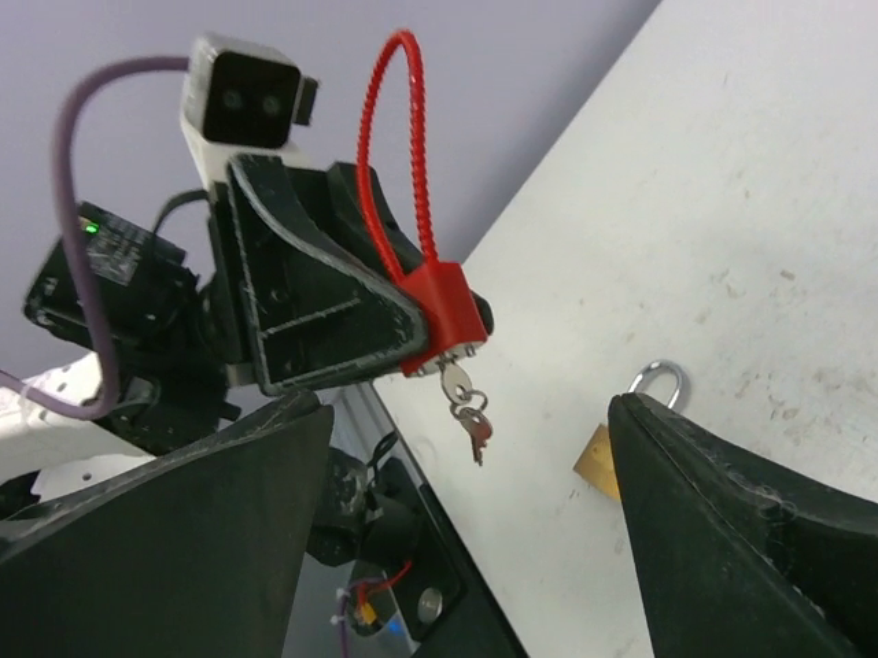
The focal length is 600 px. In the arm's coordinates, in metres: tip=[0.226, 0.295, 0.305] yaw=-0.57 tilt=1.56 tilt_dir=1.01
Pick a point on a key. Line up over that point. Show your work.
Key: pixel (456, 383)
Going straight down, the gripper lands at: (849, 620)
Gap right in the picture ≈ -0.050 m
Gap up in the picture ≈ 0.051 m
Picture right, in the arm's axes = (cos(yaw), sin(yaw)) = (cos(-0.57), sin(-0.57)) = (0.842, -0.540)
Picture up, in the arm's axes = (-sin(yaw), cos(yaw)) = (0.540, 0.842)
Move = gap right × picture right + gap up × picture up = -0.050 × (0.842, -0.540) + 0.051 × (0.540, 0.842) = (-0.015, 0.070) m
Goal = tip + move = (0.226, 0.295) + (-0.015, 0.070) = (0.211, 0.365) m
Distance to move = √((-0.015)² + 0.070²) = 0.072 m
Lined up to begin with (within 0.02 m)? 0.072 ≥ 0.02, so no
